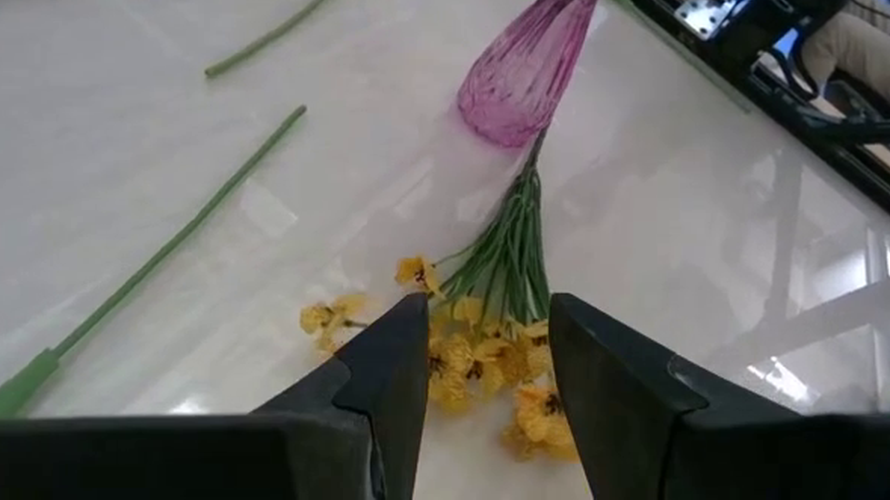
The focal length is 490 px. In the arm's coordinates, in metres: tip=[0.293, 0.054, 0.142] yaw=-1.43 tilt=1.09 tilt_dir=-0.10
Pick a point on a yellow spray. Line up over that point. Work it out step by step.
Yellow spray: at (485, 364)
Spot straight below the gripper: (333, 463)
Gap right in the picture ≈ 0.056 m
Gap up in the picture ≈ 0.041 m
Picture right, in the arm's axes = (cos(yaw), sin(yaw)) = (cos(-1.43), sin(-1.43)) = (0.140, -0.990)
Picture up, in the arm's axes = (-sin(yaw), cos(yaw)) = (0.990, 0.140)
Move = gap right × picture right + gap up × picture up = 0.056 × (0.140, -0.990) + 0.041 × (0.990, 0.140) = (0.048, -0.050) m
New position = tip + move = (0.293, 0.054) + (0.048, -0.050) = (0.341, 0.004) m
Distance to move = √(0.048² + (-0.050)²) = 0.069 m
Lined up before moving (within 0.02 m)? 0.069 ≥ 0.02, so no
